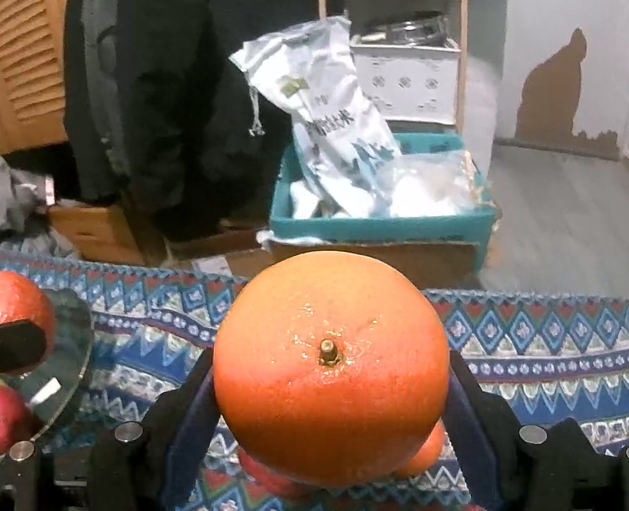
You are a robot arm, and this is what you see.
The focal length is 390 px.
> the surface at (66, 466) further than 10 cm from cam
Reply YES or NO.
NO
> Find which of the surface at (381, 33) and the surface at (503, 380) lies farther from the camera.
That's the surface at (381, 33).
> If I drew a straight line from the surface at (507, 109) to the surface at (381, 33), how long would it be?
They're about 97.0 cm apart.
> What's the range from the camera to the surface at (583, 3)?
103.8 cm.
